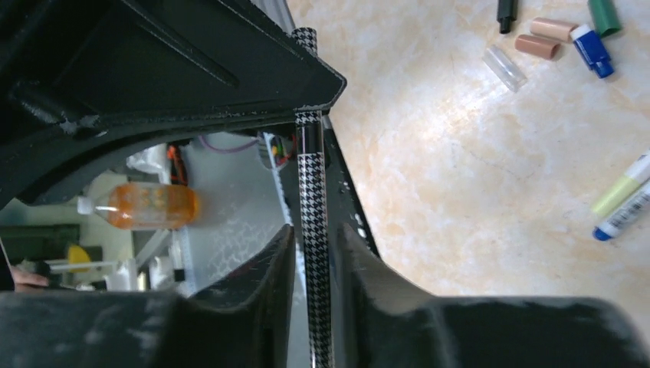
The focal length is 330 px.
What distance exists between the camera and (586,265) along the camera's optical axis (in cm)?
23.7

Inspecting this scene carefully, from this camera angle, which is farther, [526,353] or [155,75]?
[155,75]

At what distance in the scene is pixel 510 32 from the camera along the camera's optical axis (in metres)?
0.283

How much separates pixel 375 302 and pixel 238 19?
9.7 centimetres

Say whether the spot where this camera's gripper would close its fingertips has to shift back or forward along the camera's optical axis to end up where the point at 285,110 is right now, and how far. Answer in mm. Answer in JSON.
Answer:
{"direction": "back", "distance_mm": 33}

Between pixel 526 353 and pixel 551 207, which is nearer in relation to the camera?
pixel 526 353

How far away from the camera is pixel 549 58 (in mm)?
258

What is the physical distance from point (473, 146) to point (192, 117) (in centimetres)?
26.5

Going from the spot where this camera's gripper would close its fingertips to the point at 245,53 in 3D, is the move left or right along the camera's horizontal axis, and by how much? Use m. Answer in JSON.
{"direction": "left", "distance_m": 0.022}

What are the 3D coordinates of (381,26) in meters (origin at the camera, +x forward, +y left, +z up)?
(0.386, -0.066, 0.187)

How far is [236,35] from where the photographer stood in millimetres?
108

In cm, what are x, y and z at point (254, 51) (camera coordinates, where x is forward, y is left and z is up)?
(11.0, 2.3, 4.5)

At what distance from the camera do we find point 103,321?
32mm

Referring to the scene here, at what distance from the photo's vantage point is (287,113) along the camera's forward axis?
0.119 meters

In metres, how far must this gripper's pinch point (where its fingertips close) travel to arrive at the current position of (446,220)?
0.206

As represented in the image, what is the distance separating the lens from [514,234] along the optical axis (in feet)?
0.894

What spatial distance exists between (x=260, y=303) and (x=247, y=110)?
65 mm

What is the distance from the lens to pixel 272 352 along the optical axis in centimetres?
8.6

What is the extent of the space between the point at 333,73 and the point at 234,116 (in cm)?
3.7

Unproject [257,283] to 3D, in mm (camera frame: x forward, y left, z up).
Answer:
(83, 17, -24)

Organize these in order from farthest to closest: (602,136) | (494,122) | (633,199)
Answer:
(494,122), (602,136), (633,199)

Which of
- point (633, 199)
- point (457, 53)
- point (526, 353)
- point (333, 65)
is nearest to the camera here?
point (526, 353)

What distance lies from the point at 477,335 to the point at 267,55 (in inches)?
4.08

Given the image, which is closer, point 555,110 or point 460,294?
point 555,110

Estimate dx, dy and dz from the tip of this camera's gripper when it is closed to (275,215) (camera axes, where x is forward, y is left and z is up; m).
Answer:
(0.357, 0.072, -0.025)

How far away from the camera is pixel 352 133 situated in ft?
1.349
